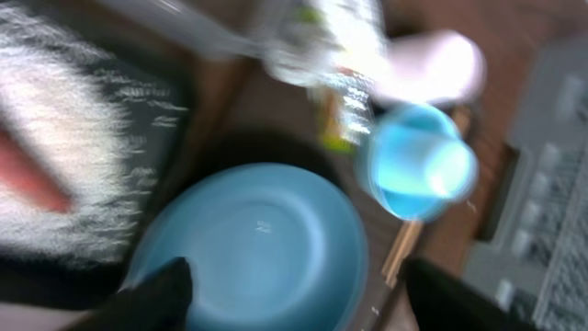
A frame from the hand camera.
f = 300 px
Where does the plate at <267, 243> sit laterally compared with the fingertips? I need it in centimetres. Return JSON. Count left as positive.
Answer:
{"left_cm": 2.8}
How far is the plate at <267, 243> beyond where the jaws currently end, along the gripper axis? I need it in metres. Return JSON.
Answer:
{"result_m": 0.164}
